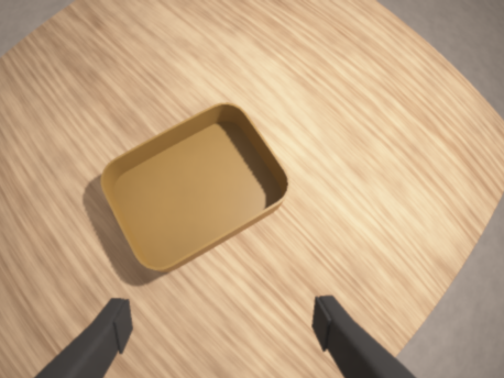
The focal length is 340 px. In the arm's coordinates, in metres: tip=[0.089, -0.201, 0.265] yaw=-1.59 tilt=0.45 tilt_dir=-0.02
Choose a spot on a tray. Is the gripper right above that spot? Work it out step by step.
Tray: at (194, 186)
Spot straight below the gripper: (221, 299)
Offset right in the image ≈ -0.032 m
Offset up in the image ≈ 0.137 m
Image right, in the arm's axes = (cos(yaw), sin(yaw)) = (cos(-1.59), sin(-1.59)) = (-0.019, -1.000)
Image up, in the arm's axes = (-sin(yaw), cos(yaw)) = (1.000, -0.019)
Move = offset right × image right + offset up × image up = -0.032 × (-0.019, -1.000) + 0.137 × (1.000, -0.019) = (0.138, 0.029) m
Target = tip + move = (0.089, -0.201) + (0.138, 0.029) = (0.227, -0.172) m
Distance to move = √(0.138² + 0.029²) = 0.141 m
Lined up (within 0.02 m)? 0.141 ≥ 0.02, so no
